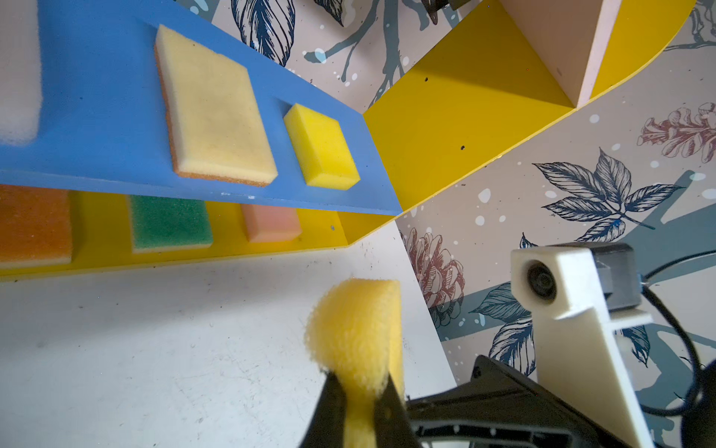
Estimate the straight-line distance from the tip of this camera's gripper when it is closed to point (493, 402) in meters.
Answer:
0.081

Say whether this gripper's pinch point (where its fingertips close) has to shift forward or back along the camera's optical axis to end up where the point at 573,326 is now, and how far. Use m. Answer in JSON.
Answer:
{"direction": "forward", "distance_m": 0.033}

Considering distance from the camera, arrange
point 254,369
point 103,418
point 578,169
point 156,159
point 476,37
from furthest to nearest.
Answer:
point 578,169, point 476,37, point 254,369, point 103,418, point 156,159

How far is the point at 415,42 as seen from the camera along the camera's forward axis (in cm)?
50.6

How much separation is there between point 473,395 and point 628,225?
58.7 cm

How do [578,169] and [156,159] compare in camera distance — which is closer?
[156,159]

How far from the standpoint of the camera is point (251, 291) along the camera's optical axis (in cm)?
32.8

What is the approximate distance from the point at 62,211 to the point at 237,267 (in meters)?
0.163

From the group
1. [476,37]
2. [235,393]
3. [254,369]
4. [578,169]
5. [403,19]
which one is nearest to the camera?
[235,393]

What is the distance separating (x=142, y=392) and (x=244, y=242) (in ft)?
0.545

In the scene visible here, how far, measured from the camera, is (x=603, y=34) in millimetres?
186

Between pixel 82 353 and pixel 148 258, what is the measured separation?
0.270 ft

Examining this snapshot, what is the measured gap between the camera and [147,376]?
22.3cm

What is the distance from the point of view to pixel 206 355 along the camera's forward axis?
10.33 inches

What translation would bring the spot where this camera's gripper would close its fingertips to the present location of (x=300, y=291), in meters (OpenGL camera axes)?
(-0.084, -0.053, -0.290)

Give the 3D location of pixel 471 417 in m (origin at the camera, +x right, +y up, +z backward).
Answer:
(0.052, -0.084, -0.113)

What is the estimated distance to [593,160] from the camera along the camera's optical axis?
52.2 cm

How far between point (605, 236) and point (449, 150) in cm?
39.4

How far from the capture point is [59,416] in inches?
7.14

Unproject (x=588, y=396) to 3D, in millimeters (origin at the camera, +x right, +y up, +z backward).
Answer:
(115, -82, -124)

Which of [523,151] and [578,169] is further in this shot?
[523,151]

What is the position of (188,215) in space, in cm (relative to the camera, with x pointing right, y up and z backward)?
(-18.5, 0.3, -27.8)

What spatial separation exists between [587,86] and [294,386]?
0.453m

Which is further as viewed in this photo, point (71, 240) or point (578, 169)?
point (578, 169)

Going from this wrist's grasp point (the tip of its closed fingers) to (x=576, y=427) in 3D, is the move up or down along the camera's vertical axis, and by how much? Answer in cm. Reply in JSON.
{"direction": "down", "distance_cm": 3.3}

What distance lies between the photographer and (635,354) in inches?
18.38

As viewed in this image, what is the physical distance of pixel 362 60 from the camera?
507mm
